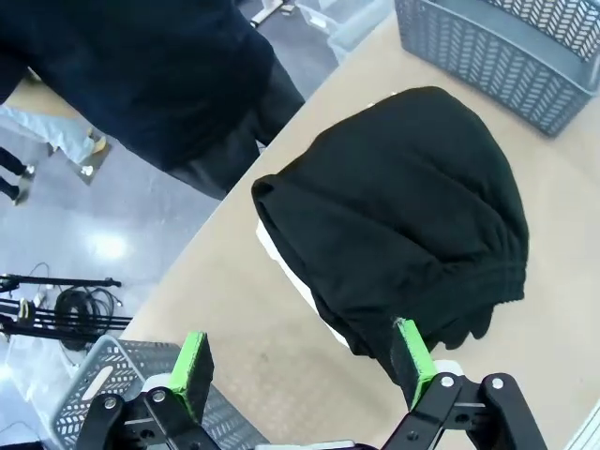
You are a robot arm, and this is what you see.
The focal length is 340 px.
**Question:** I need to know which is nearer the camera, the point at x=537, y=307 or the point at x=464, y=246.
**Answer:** the point at x=464, y=246

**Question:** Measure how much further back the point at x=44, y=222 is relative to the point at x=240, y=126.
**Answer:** approximately 1224 mm

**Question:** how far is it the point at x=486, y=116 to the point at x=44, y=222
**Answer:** approximately 2476 mm

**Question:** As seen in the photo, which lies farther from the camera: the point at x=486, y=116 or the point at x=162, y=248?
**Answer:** the point at x=162, y=248

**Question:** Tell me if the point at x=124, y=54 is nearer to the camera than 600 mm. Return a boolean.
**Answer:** true

